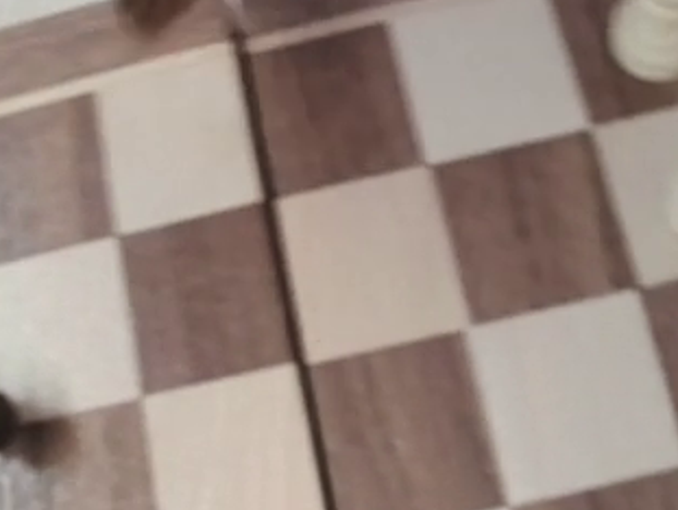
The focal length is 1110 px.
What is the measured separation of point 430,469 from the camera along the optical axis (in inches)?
7.12

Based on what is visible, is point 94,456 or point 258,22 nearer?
point 94,456

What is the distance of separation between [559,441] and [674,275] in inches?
1.37

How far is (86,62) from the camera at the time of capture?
213 millimetres

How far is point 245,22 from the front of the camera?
0.692 feet

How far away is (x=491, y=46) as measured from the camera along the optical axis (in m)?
0.20

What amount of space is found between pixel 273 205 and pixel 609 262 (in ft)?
0.20

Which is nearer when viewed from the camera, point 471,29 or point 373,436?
point 373,436

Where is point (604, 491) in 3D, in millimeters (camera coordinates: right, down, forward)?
(43, 38, 176)

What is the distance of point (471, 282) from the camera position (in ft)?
0.62

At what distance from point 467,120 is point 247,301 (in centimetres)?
5.1

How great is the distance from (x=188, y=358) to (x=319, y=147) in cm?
4.5

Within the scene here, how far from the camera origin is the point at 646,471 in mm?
176

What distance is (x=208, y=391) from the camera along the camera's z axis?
7.46 inches

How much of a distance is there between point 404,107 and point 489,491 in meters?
0.07

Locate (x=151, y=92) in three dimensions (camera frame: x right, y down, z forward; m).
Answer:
(-0.036, -0.031, 0.209)

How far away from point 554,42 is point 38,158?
0.10 metres

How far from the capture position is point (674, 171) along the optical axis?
0.19 meters

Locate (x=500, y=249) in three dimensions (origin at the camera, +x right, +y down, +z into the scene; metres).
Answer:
(0.028, -0.001, 0.191)

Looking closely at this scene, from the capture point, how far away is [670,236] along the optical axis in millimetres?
188
